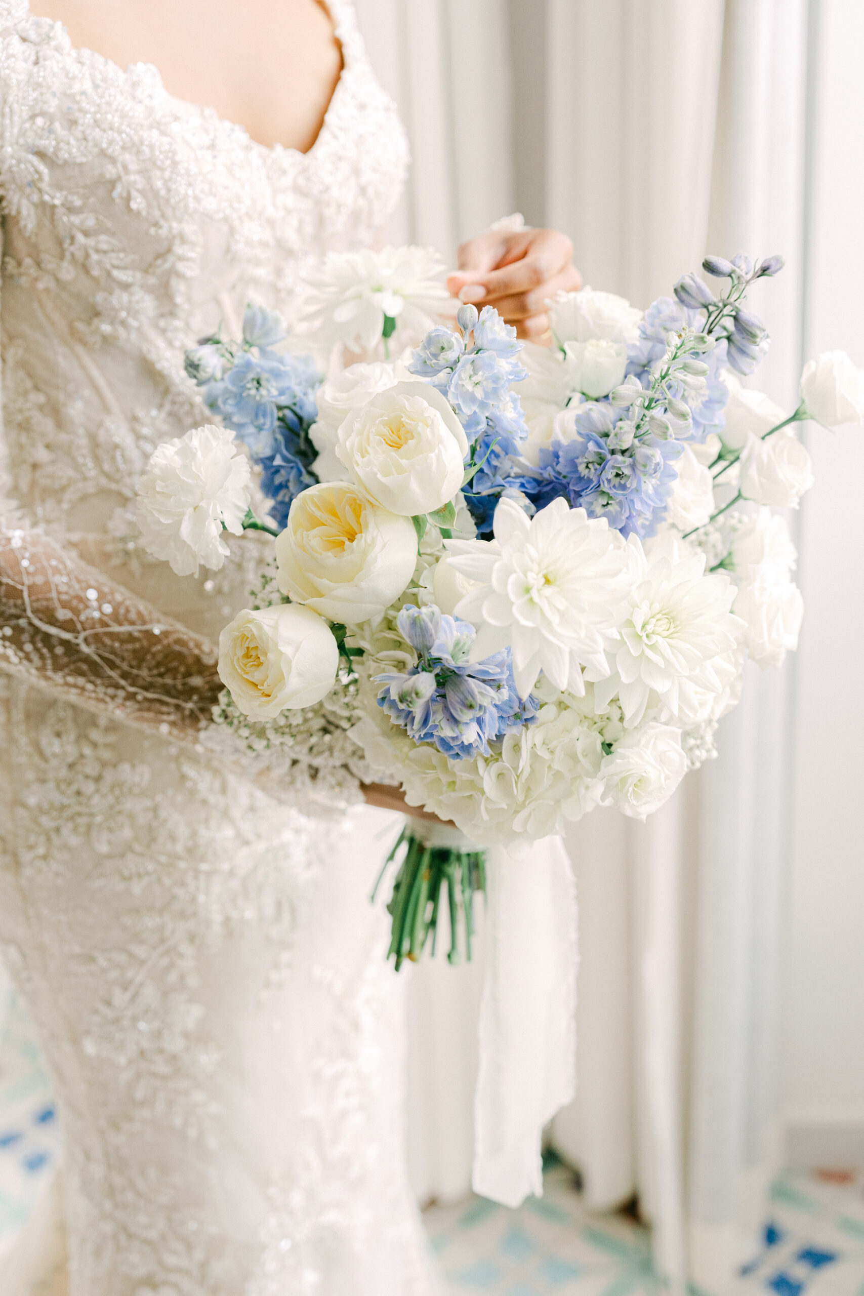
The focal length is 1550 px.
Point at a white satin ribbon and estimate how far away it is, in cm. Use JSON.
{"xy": [524, 1016], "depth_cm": 88.8}
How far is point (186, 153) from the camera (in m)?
0.89
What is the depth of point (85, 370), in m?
0.92
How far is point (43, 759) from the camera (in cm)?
94.2
